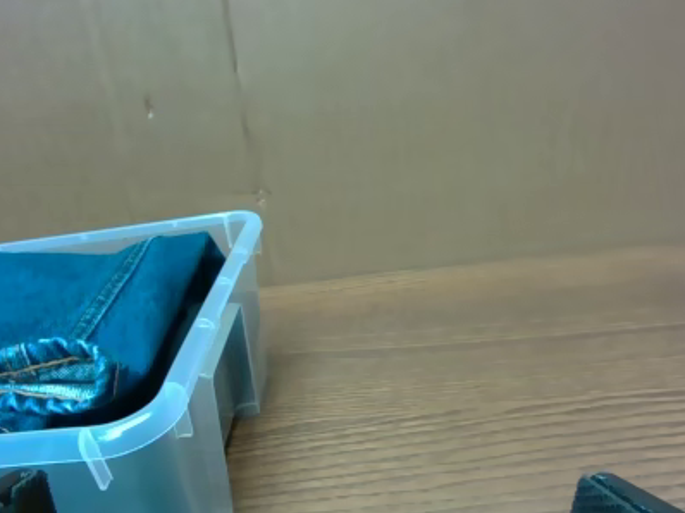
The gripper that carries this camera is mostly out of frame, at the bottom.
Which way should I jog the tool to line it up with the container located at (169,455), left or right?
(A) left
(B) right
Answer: A
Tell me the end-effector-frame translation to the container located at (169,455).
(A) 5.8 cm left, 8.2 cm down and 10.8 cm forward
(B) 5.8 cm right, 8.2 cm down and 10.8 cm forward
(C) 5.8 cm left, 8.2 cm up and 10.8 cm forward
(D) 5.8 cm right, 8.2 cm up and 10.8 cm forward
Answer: A
